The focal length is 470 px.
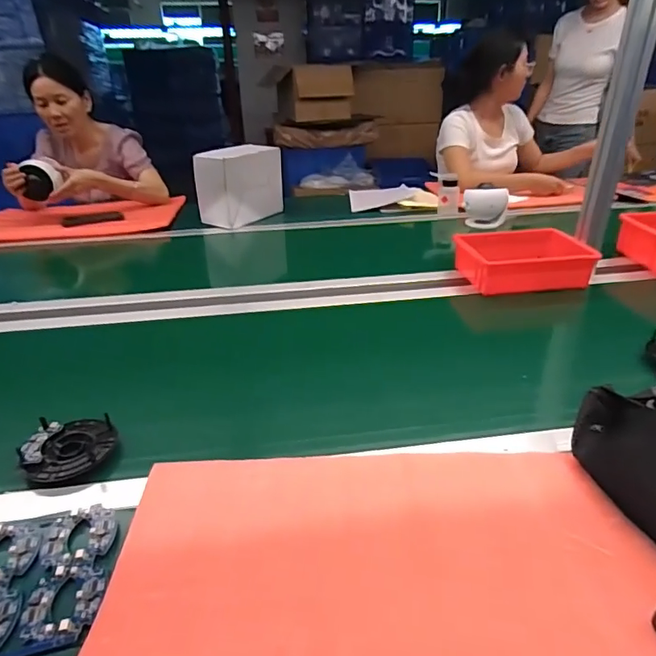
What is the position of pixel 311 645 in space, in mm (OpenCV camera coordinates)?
(-13, 247, 368)

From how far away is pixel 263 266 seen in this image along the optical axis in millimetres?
1546

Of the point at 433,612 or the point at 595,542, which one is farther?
the point at 595,542

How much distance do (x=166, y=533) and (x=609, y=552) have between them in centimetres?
40.8

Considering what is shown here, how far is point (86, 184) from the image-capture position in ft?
4.729

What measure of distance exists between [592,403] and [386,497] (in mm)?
264

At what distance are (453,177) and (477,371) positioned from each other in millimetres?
686

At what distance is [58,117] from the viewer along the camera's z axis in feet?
5.026

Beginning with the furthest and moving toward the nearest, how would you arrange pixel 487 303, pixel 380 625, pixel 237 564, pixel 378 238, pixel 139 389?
1. pixel 378 238
2. pixel 139 389
3. pixel 487 303
4. pixel 237 564
5. pixel 380 625

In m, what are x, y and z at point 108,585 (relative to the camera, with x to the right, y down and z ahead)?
(-0.191, 0.224, 0.412)

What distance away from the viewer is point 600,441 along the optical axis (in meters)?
0.514

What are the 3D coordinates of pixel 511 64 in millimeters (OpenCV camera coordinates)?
(613, -880, 1584)

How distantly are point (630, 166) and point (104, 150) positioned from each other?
225.4 cm

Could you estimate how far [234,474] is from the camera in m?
0.522

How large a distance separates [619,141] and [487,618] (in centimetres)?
86.6

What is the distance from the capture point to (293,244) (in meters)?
1.553

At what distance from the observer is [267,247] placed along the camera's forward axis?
1.507 meters

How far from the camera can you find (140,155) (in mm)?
1638

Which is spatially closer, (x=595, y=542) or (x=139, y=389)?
(x=595, y=542)

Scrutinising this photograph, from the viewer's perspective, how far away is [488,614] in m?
0.392

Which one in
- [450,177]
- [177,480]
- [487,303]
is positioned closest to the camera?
[177,480]

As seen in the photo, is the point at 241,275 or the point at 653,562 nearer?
the point at 653,562

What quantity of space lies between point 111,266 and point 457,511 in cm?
150.0
